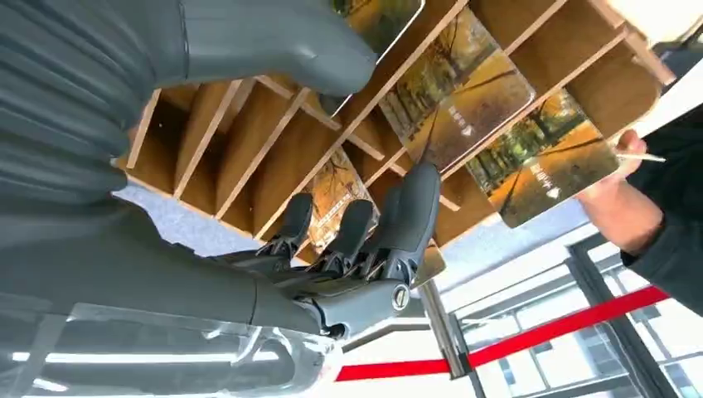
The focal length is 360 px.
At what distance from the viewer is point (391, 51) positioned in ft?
0.502

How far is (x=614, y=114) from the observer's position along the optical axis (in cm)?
15.5

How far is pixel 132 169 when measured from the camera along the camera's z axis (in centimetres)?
21.3

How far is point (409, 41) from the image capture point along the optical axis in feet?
0.479

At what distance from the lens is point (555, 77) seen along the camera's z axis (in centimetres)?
14.9

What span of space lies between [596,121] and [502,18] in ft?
0.210

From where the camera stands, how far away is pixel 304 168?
0.657 ft

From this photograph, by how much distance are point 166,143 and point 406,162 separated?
6.22 inches

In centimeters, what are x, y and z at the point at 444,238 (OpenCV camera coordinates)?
(5.5, 2.2, 21.3)

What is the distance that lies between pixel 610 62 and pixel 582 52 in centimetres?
2.7

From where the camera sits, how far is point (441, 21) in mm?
135

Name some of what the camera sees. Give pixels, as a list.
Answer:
- card (341, 200)

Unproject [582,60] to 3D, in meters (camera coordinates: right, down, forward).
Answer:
(0.092, -0.057, 0.142)

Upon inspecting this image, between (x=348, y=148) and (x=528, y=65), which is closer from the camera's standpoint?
(x=528, y=65)

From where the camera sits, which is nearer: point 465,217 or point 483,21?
point 483,21

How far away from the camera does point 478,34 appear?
14.6cm

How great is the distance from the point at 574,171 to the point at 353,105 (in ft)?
0.348
